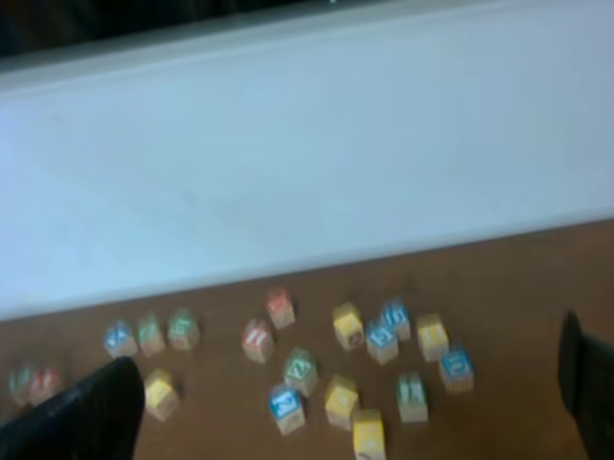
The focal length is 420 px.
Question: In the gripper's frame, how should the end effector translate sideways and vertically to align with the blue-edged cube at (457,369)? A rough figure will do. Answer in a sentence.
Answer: Move 14 cm to the right and 27 cm down.

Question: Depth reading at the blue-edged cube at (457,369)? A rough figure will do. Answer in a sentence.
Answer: It's 48 cm away.

